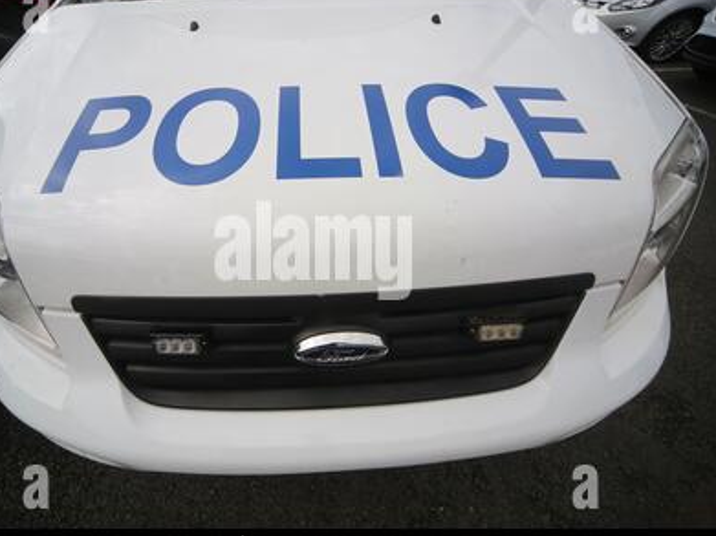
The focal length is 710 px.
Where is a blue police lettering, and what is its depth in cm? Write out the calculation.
Location: (328, 167)
Endpoints: (65, 145), (608, 161)
Size in the image = √((608 − 65)² + (161 − 145)²) = 543 px
Actual size ≈ 118.7 cm
Depth = focal length × actual size / size in the image = 710 × 118.7 / 543 = 155.2 cm
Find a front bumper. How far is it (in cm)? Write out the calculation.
Location: (323, 434)
Endpoints: (21, 418), (658, 368)
Size in the image = √((658 − 21)² + (418 − 368)²) = 639 px
Actual size ≈ 144.9 cm
Depth = focal length × actual size / size in the image = 710 × 144.9 / 639 = 161.0 cm
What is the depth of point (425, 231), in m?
1.43
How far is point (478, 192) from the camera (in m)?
1.46
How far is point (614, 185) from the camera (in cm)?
152.0
